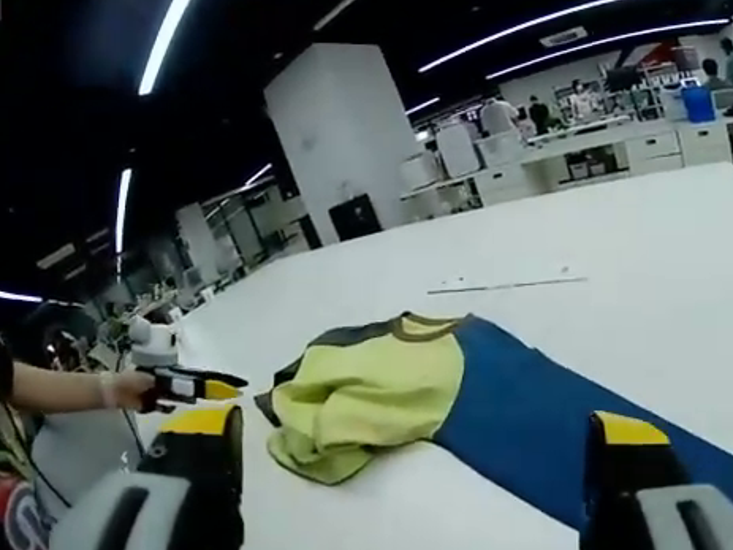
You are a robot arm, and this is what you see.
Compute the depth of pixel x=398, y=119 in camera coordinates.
3.32m

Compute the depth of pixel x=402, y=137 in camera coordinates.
3.33m

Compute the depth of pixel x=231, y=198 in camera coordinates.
5.60m

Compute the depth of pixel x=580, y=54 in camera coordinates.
4.11m

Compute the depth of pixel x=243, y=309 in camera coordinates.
1.14m

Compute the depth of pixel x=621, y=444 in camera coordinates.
0.07m

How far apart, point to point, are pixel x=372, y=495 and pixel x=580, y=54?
6.80m

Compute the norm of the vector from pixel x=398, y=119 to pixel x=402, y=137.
0.21m

